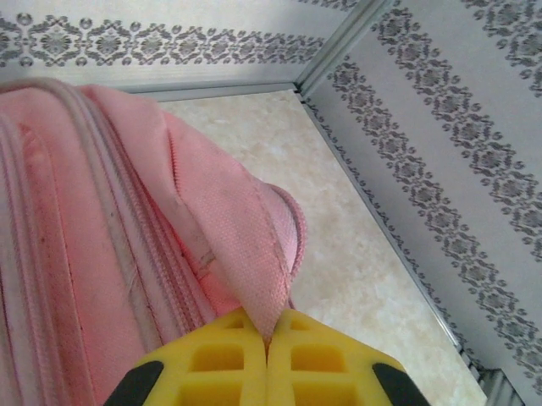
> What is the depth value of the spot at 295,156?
It's about 62.1 cm away.
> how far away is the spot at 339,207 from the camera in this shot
It's 62.1 cm away.
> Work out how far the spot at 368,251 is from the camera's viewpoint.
I'd say 60.9 cm.
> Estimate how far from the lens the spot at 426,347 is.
Estimated at 57.6 cm.
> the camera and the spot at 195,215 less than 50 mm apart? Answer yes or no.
No.
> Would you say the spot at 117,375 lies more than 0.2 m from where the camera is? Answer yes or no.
No.
